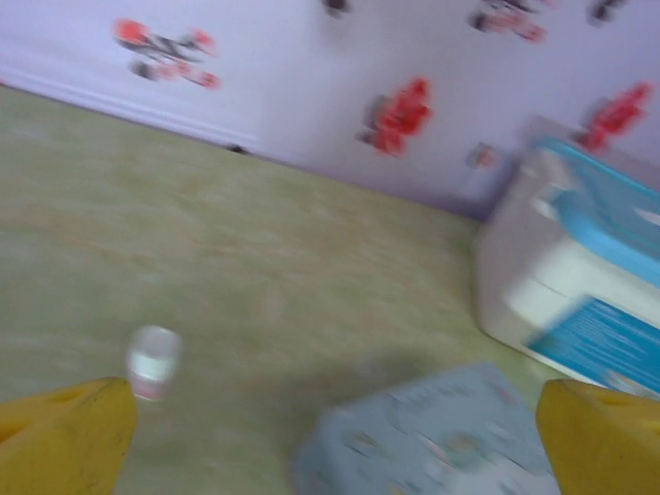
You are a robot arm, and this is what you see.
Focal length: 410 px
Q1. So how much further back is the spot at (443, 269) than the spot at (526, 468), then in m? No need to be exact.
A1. 0.27

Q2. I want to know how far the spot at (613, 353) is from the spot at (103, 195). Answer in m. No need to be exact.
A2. 0.56

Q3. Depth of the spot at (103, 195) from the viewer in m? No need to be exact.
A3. 0.40

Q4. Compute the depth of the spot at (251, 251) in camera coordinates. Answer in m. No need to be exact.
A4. 0.43

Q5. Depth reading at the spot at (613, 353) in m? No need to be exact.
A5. 0.44

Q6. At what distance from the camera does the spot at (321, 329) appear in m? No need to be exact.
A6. 0.39

